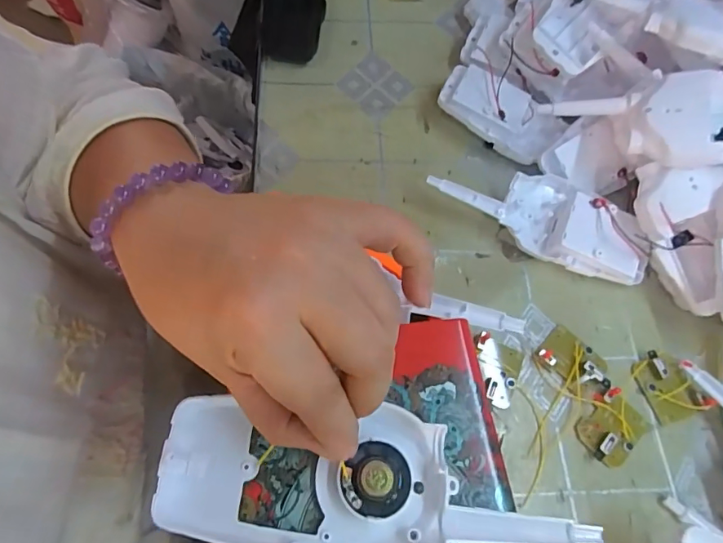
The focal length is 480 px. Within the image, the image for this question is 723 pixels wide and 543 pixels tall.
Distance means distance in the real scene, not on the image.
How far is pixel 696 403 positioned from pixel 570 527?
19.3cm

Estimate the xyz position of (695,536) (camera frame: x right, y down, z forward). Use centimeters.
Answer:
(17.4, 13.8, 25.4)

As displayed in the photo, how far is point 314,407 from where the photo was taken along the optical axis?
0.159 m

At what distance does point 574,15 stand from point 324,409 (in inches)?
14.95

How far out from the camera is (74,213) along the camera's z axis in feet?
0.908

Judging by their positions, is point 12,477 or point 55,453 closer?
point 12,477

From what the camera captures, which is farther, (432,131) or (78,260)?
(432,131)

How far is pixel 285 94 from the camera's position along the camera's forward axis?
0.410 metres

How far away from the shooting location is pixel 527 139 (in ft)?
1.339

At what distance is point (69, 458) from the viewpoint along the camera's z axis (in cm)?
24.1

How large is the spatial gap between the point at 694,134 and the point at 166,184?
0.325 metres

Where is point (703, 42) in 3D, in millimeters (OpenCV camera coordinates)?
(222, -148, 318)

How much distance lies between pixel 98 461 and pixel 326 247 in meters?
0.221

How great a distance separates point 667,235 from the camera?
32.7 cm

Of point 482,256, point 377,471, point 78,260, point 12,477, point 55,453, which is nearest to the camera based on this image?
point 377,471

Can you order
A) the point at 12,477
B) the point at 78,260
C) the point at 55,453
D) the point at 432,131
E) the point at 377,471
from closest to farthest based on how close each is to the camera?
the point at 377,471
the point at 12,477
the point at 55,453
the point at 78,260
the point at 432,131

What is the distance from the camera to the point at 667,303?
0.357m

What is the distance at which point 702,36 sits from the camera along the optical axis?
0.316m

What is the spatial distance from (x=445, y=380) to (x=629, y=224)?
213 mm

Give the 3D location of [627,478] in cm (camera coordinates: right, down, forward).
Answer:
(16.5, 12.8, 30.1)

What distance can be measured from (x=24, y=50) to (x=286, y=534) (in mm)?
275

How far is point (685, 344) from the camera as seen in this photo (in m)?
0.344
